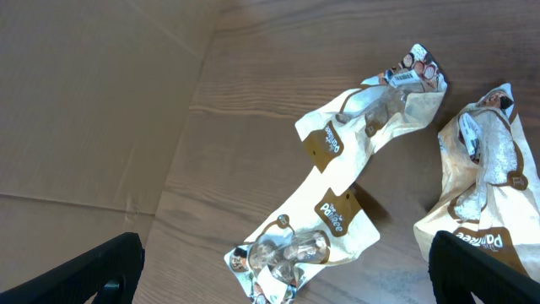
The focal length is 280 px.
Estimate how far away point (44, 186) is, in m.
0.445
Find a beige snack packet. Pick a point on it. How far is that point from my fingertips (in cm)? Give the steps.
Where the fingertips would meet: at (269, 249), depth ≈ 9.5 cm
Beige snack packet: at (386, 109), depth ≈ 38.5 cm
Forward = object depth − fingertip depth = 38.5 − 9.5 = 29.0 cm
Right of the fingertips ≈ 16.3 cm
Down from the fingertips ≈ -9.4 cm
Straight-line distance = √(forward² + right² + down²) = √(29.0² + 16.3² + (-9.4)²) = 34.6 cm
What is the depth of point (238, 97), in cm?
58.3
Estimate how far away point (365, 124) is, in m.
0.373
